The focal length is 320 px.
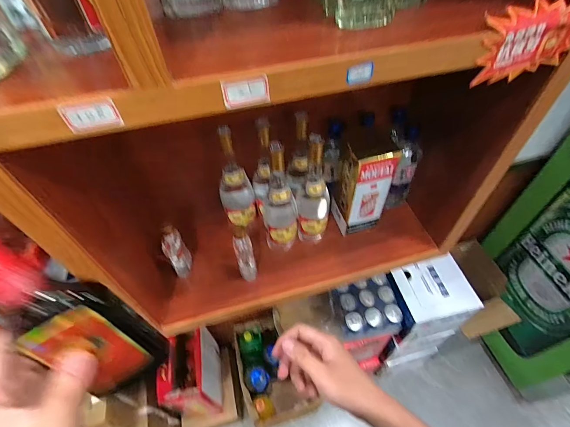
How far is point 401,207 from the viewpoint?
0.762 metres

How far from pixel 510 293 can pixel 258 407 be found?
109.1 centimetres

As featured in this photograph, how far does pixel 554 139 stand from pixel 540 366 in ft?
3.096

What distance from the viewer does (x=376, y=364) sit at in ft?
4.114

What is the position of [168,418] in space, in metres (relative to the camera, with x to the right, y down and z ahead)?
(-0.436, 0.766, 1.211)

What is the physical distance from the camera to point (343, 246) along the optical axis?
796 millimetres

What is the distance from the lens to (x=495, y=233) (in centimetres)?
125.8

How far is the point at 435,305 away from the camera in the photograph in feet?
3.353

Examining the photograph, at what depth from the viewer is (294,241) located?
29.86 inches

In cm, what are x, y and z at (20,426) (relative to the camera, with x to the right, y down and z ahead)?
(-18.3, 14.8, 22.7)

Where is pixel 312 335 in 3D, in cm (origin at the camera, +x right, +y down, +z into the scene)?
(3.6, 15.4, 40.1)

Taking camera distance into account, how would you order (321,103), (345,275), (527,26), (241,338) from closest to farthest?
1. (527,26)
2. (321,103)
3. (345,275)
4. (241,338)

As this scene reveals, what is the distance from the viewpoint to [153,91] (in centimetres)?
27.6

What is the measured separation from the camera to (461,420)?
140.6cm

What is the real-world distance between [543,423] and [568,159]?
1.151 meters

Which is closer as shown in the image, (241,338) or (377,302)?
(377,302)

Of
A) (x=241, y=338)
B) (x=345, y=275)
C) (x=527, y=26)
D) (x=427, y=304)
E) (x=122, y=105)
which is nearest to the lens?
(x=122, y=105)

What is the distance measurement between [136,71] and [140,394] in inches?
43.33

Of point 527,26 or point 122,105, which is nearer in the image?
point 122,105

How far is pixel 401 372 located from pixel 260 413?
2.222ft

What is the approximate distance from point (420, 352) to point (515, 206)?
0.696m

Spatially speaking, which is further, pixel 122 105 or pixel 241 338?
pixel 241 338

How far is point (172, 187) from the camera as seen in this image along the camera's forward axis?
2.361 ft
